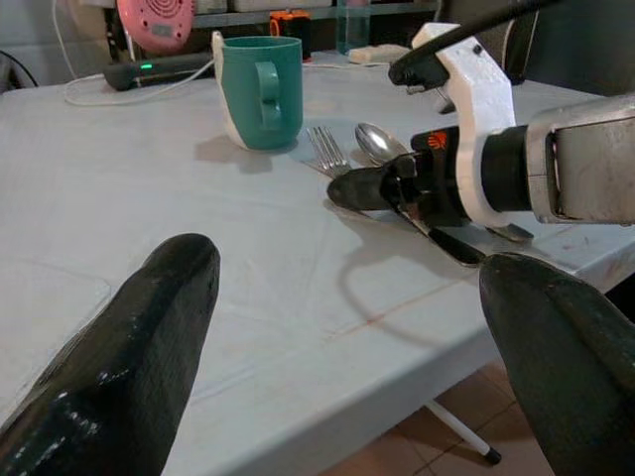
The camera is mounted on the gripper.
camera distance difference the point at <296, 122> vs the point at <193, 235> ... 0.28 m
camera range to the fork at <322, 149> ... 0.38 m
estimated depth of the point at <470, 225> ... 0.27 m
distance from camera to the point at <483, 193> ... 0.22 m
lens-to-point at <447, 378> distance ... 0.20 m
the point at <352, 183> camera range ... 0.28 m
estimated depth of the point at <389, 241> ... 0.26 m
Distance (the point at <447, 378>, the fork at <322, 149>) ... 0.24 m
